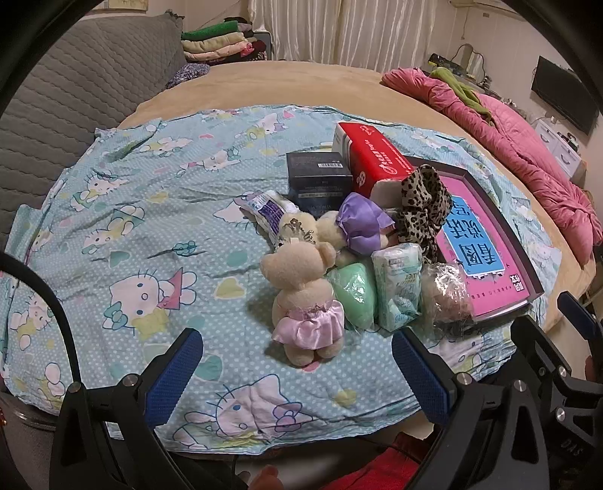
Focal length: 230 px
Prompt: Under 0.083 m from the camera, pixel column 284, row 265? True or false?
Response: false

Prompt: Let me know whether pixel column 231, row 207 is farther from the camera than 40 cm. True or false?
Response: false

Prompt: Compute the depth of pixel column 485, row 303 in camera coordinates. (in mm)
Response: 224 mm

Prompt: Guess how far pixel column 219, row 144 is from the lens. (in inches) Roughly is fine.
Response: 16 in

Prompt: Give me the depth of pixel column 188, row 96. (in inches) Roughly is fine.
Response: 24 in

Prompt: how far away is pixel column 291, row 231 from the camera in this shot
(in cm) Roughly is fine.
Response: 19 cm

